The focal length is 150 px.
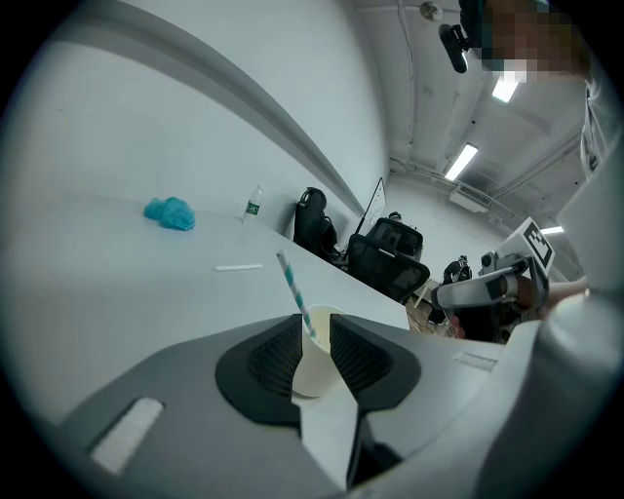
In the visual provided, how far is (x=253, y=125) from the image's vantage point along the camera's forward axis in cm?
74.2

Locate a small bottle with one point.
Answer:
(252, 206)

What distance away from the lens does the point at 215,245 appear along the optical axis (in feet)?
1.285

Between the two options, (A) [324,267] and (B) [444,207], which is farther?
(B) [444,207]

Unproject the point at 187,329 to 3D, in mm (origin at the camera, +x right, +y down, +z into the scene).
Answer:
(-164, 108, 141)

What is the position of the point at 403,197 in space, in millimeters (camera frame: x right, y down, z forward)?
(2568, -1445, 3761)

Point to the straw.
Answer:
(293,287)

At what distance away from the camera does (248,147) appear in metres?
0.799

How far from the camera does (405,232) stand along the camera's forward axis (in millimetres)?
717

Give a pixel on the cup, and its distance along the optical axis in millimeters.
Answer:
[314,364], 121 millimeters

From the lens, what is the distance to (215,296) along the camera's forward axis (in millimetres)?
222

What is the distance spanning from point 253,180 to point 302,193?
607 mm

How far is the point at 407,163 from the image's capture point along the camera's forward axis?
298.2cm

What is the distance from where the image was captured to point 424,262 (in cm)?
357.2

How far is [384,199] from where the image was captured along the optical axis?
247.1cm

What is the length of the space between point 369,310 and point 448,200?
15.862 ft

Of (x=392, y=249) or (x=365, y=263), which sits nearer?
(x=392, y=249)

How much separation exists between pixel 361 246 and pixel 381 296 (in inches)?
15.53

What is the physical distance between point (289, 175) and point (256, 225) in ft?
2.075
